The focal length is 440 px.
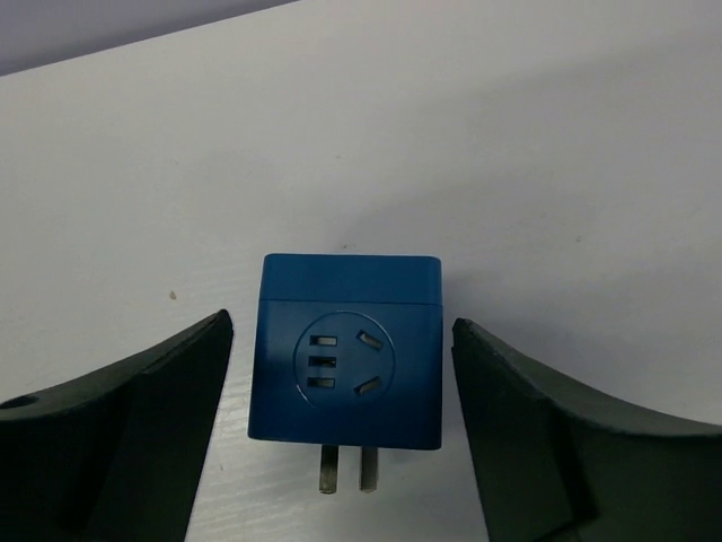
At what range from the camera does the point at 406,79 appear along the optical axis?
0.730 ft

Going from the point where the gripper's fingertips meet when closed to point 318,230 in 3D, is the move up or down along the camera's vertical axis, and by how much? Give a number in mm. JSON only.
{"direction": "up", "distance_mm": 38}

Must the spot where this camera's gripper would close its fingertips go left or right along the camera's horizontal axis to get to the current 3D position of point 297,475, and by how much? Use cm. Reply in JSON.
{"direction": "left", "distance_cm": 2.0}

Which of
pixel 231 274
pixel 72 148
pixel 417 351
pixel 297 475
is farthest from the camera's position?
pixel 72 148

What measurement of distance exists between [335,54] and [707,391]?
23.0cm

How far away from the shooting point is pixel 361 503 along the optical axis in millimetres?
180

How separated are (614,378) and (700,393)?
3.3 centimetres

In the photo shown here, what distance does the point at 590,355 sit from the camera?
184 mm

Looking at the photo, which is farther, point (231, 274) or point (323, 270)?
point (231, 274)

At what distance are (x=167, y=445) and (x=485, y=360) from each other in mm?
79

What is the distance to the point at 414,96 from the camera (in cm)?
22.0

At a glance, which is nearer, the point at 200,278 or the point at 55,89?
the point at 200,278

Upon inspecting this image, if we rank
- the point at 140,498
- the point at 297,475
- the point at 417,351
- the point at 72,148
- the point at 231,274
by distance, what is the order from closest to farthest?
the point at 140,498 < the point at 417,351 < the point at 297,475 < the point at 231,274 < the point at 72,148

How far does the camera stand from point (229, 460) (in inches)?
7.43

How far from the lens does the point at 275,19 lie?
239mm

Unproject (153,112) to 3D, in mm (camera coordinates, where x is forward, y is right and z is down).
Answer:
(233, -109, -86)

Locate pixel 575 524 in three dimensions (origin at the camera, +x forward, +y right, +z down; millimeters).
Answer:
(69, 34, 40)

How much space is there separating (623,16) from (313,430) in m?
0.24

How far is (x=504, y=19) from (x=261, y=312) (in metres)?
0.20

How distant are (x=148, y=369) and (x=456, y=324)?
0.304ft

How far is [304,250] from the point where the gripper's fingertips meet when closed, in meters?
0.07

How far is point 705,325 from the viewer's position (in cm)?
18.3

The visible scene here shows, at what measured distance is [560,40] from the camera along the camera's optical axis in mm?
219

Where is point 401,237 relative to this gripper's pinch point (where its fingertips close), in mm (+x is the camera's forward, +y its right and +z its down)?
(55, 25, -34)

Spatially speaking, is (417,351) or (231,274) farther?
(231,274)

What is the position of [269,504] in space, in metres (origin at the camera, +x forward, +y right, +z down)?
(0.183, -0.038, 0.096)

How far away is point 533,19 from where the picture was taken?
22.4 cm
